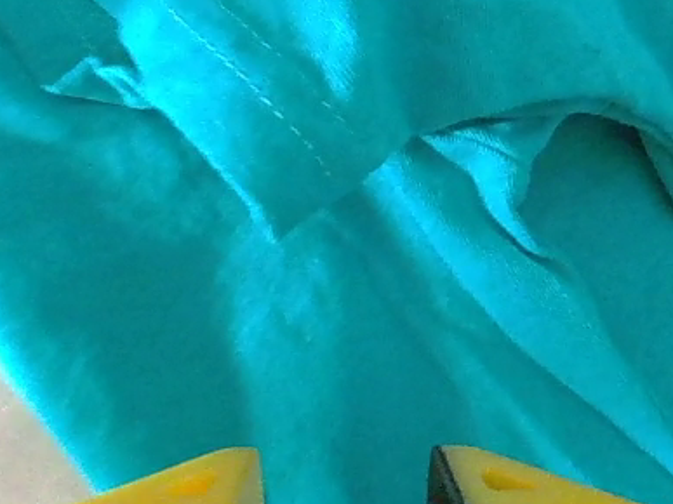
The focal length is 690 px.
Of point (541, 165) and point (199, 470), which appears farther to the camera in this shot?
point (541, 165)

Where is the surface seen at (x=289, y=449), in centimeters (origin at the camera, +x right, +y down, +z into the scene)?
(-0.8, 3.4, 12.0)

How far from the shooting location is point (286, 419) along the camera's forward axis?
121mm

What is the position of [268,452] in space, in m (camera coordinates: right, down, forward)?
(-0.012, 0.035, 0.120)

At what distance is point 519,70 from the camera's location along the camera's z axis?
112 millimetres

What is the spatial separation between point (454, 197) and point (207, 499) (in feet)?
0.24

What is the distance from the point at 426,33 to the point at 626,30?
0.05 m

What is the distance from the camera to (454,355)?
0.12 m

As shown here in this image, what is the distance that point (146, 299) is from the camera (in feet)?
0.40

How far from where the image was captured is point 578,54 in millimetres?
114

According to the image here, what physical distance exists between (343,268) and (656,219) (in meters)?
0.07

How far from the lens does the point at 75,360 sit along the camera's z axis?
119 millimetres

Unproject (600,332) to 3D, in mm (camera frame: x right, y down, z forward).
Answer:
(49, 15, 127)

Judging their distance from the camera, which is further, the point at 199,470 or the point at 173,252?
the point at 173,252

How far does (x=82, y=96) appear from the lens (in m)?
0.12

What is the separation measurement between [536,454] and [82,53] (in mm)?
110

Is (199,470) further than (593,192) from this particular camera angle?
No

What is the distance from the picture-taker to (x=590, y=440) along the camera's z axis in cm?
12.6

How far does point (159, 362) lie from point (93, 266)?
21mm

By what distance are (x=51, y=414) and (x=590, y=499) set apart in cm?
8.9

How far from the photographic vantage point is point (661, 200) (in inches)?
5.41
